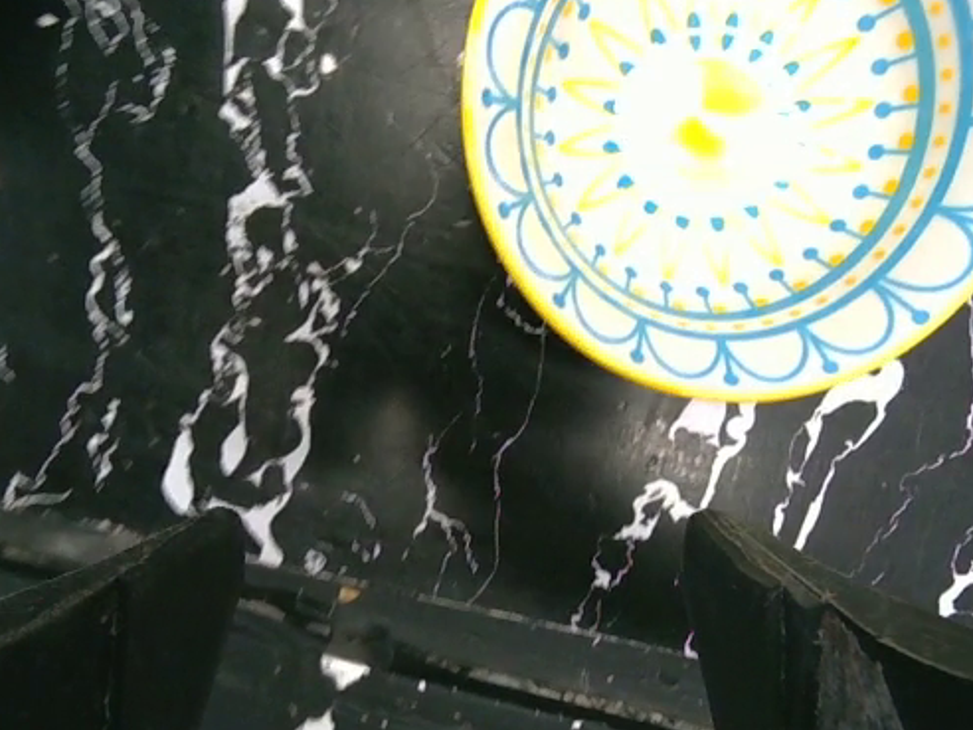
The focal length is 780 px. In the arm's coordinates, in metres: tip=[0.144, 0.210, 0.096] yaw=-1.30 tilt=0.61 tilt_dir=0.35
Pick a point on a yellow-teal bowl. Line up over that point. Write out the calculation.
Yellow-teal bowl: pixel (772, 143)
Going straight down, the gripper lands at: (485, 418)
Error right in the image ≈ 0.073 m
Error up in the image ≈ 0.076 m
Image right, in the arm's axes = (cos(yaw), sin(yaw)) = (cos(-1.30), sin(-1.30)) = (0.267, -0.964)
Image up, in the arm's axes = (-sin(yaw), cos(yaw)) = (0.964, 0.267)
Move = error right × image right + error up × image up = 0.073 × (0.267, -0.964) + 0.076 × (0.964, 0.267) = (0.093, -0.050) m
Target = tip + move = (0.144, 0.210) + (0.093, -0.050) = (0.237, 0.160) m
Distance to move = √(0.093² + (-0.050)²) = 0.106 m
Already lined up (within 0.02 m)? 0.106 ≥ 0.02, so no
